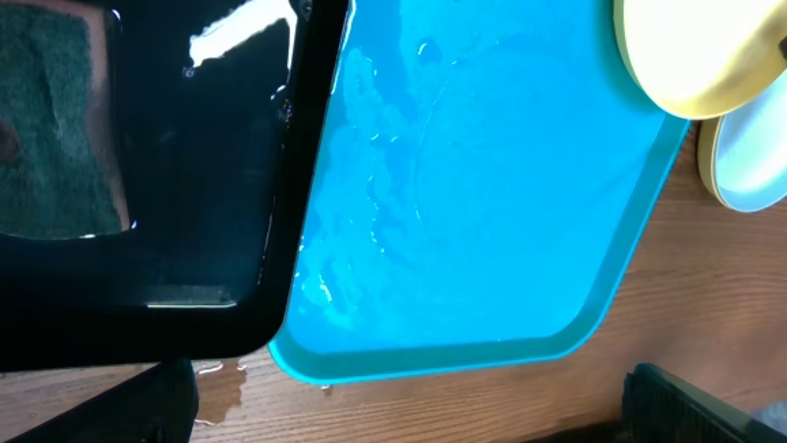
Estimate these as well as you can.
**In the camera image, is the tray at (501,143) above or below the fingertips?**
Above.

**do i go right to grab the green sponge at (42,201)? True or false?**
False.

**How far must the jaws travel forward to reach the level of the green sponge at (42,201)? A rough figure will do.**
Around 9 centimeters.

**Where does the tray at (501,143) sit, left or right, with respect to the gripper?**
Right.

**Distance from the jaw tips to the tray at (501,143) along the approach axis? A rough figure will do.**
Around 21 centimeters.

